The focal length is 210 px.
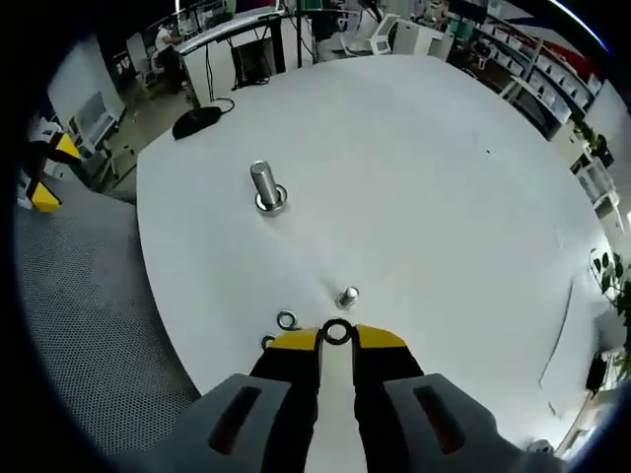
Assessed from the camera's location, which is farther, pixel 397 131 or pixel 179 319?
pixel 397 131

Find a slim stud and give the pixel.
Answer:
(347, 297)

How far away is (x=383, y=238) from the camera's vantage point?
0.729ft

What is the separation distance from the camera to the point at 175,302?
0.185 metres

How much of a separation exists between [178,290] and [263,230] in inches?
5.06

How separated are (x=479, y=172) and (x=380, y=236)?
0.766 ft

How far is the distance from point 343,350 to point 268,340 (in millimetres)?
72

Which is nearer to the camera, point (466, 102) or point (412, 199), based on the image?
point (412, 199)

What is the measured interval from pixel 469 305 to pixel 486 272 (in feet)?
0.176

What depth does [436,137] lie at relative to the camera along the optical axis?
0.997ft

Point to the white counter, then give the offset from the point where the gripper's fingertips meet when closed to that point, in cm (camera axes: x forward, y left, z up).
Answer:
(424,168), offset (14.2, -12.7, 15.5)

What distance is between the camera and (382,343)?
3.36 inches

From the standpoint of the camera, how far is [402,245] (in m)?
0.219

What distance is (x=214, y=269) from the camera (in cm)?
20.3

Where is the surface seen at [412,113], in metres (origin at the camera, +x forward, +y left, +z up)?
(0.332, -0.162, 0.240)

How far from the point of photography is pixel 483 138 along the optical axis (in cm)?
32.4

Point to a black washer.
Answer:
(336, 332)

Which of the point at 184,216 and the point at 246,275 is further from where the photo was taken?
the point at 184,216

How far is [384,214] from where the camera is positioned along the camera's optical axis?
0.770ft

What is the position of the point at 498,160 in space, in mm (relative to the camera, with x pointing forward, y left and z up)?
(298, -344, 156)
